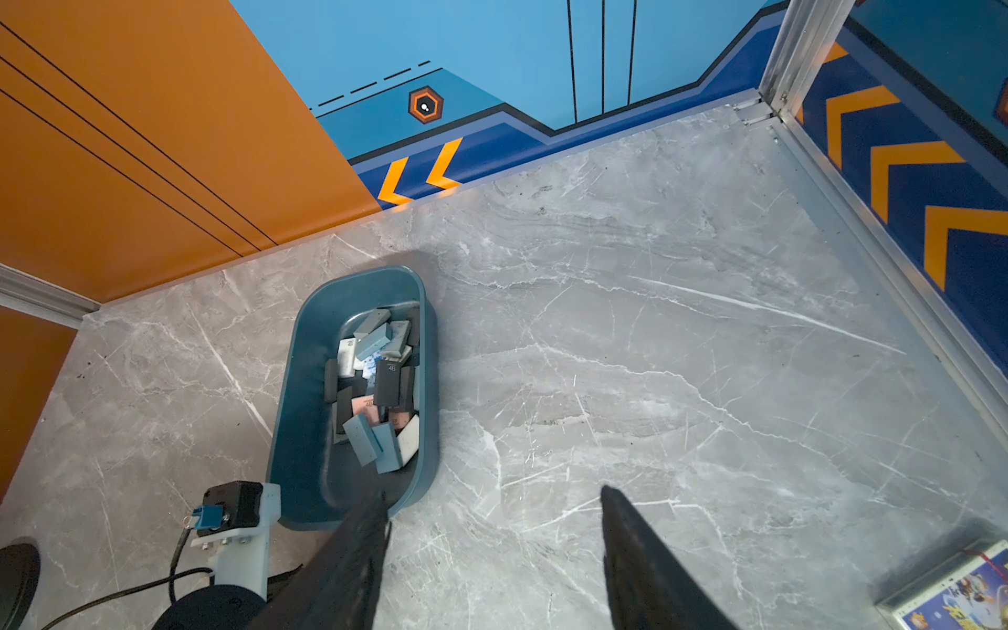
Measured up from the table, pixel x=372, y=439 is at 4.5 cm.
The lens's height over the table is 36.9 cm.
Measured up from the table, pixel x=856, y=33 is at 6.4 cm.
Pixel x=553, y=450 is 0.0 cm above the table.
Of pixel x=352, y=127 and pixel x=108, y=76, pixel x=352, y=127 is lower.
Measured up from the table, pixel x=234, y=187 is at 9.5 cm.
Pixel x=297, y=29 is 22.3 cm above the table.
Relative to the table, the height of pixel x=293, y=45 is 21.3 cm.
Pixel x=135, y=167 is 16.5 cm above the table.
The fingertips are 26.5 cm off the table.
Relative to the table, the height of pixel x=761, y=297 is 0.0 cm.
